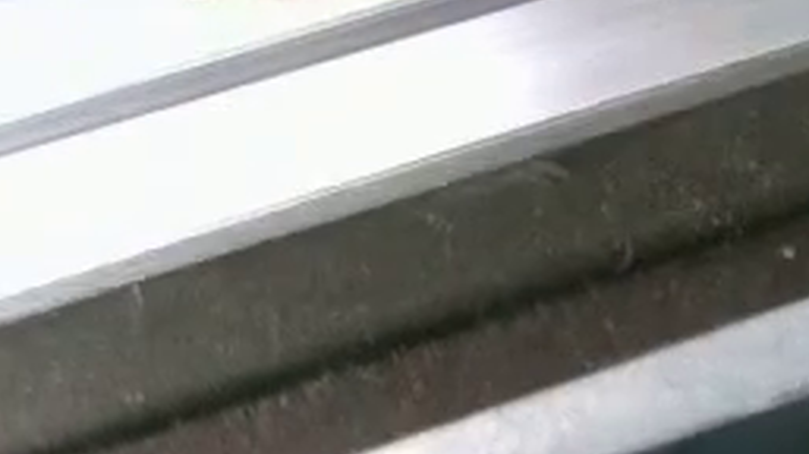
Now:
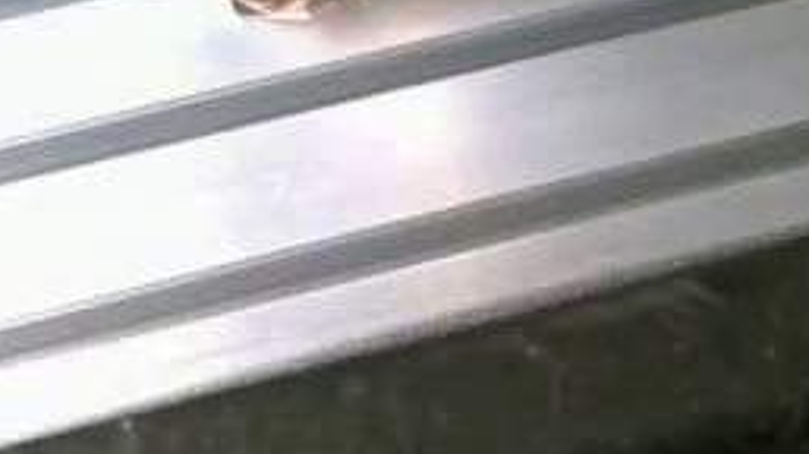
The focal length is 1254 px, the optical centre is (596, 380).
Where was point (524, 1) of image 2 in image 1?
out of view
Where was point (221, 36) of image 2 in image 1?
[176, 15]
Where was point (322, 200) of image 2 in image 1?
[279, 164]
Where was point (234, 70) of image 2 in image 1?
[188, 48]
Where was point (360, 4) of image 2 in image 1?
out of view
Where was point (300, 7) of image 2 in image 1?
out of view
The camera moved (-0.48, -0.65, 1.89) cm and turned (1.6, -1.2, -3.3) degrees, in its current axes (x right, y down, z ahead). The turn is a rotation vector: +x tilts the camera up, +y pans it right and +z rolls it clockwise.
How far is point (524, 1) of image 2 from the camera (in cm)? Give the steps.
In image 1: out of view, so can't triangulate
Depth ~ 26.5 cm
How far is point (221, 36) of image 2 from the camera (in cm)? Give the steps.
In image 1: (176, 15)
Lens distortion: small
Without the rotation = (176, 15) rotated by (-1.6, 1.2, 3.3) degrees = (229, 33)
Shift in x = 229 - 221 = 8 px, too small to triangulate
Depth ~ 26.1 cm
